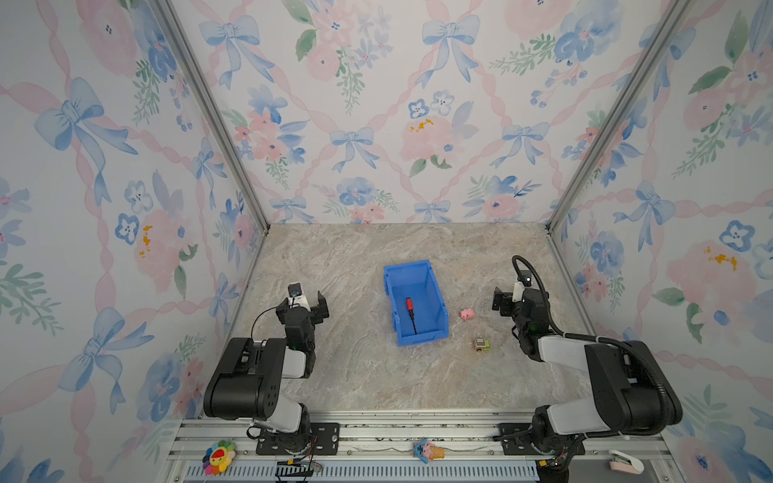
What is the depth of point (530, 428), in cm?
76.2
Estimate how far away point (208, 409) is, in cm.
44.4
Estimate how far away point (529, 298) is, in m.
0.727
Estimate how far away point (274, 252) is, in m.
1.140
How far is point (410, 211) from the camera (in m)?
1.206
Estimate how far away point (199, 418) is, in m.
0.833
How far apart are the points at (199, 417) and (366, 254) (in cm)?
70.2
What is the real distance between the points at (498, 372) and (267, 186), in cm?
100.0
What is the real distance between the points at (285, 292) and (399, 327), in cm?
43.6
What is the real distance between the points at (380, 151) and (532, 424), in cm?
88.4
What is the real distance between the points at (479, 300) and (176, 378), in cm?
89.0
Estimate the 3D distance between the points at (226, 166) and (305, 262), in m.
0.409
